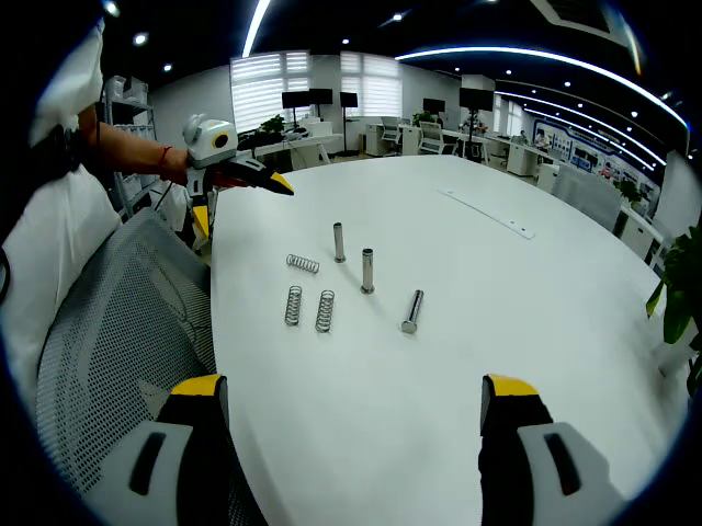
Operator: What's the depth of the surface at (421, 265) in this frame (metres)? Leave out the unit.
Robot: 0.329
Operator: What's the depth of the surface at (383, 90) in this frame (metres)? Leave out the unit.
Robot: 4.098
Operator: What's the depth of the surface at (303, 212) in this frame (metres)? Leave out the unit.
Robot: 0.495
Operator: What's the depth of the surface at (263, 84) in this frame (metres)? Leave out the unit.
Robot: 3.081
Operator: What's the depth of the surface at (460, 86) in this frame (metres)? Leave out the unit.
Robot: 4.590
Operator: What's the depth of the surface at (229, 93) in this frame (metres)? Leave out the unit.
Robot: 2.847
